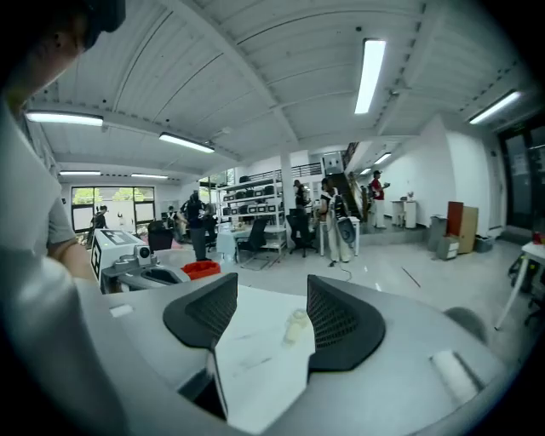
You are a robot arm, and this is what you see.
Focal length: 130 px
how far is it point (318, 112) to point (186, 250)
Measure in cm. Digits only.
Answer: 299
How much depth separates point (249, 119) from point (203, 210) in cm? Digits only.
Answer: 49
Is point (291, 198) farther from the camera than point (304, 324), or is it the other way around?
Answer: point (291, 198)
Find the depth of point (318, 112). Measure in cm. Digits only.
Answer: 205
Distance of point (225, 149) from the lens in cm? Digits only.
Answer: 330
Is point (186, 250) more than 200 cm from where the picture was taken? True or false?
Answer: false
